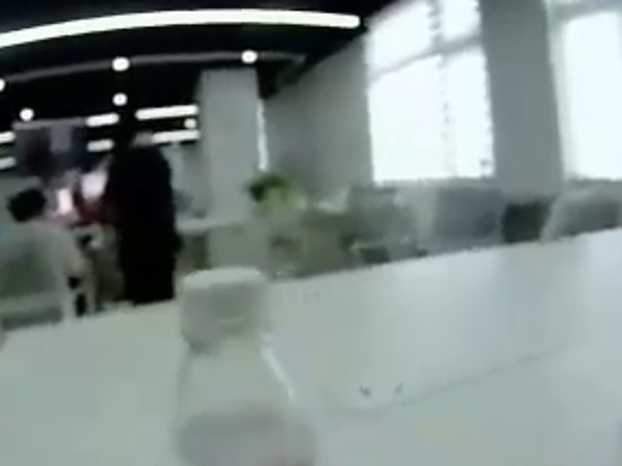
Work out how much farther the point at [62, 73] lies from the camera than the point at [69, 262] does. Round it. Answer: Along the optical axis, the point at [62, 73] is offset behind the point at [69, 262] by 2.5 m.
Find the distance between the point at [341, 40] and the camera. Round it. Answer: In camera coordinates, the point at [341, 40] has a depth of 5.0 m.
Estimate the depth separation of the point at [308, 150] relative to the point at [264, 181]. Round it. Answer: The additional distance from the camera to the point at [308, 150], beyond the point at [264, 181], is 2.5 m.
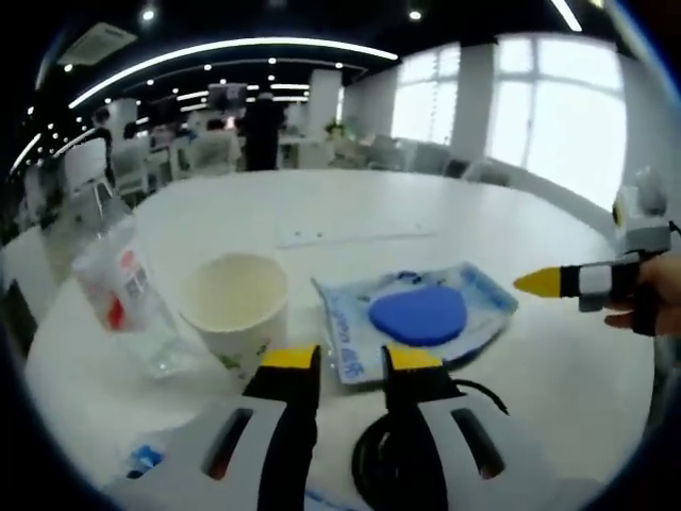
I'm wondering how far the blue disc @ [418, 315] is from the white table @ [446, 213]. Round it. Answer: The Euclidean distance from the white table @ [446, 213] to the blue disc @ [418, 315] measures 0.4 m.
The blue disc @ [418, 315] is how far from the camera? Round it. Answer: The blue disc @ [418, 315] sits 0.2 m from the camera.
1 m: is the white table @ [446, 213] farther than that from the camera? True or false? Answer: False.
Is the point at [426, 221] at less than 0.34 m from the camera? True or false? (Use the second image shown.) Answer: False.
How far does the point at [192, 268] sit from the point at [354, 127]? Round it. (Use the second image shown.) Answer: Straight-line distance, the point at [354, 127] to the point at [192, 268]: 6.1 m.
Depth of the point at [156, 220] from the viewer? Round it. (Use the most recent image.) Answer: From the lens, the point at [156, 220] is about 0.4 m away.
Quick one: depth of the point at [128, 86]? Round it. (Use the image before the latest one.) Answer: The distance from the camera to the point at [128, 86] comes out to 5.7 m.
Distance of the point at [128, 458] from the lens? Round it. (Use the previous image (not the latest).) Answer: Looking through the camera, the point at [128, 458] is about 0.3 m away.
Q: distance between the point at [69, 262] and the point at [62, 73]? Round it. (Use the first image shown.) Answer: The distance from the point at [69, 262] to the point at [62, 73] is 3.5 m.
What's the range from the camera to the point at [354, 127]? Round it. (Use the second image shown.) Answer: The range from the camera to the point at [354, 127] is 5.4 m.
